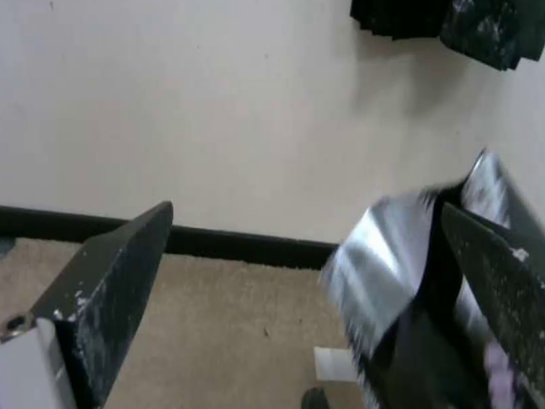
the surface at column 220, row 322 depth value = 598 millimeters
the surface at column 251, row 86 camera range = 554 millimeters
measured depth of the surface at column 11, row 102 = 571 millimeters
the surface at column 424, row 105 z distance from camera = 564 millimeters
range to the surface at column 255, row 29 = 515 millimeters
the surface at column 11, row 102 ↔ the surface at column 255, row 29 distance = 434 millimeters
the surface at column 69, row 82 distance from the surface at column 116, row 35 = 111 millimeters
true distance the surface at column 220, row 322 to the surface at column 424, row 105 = 463 millimeters
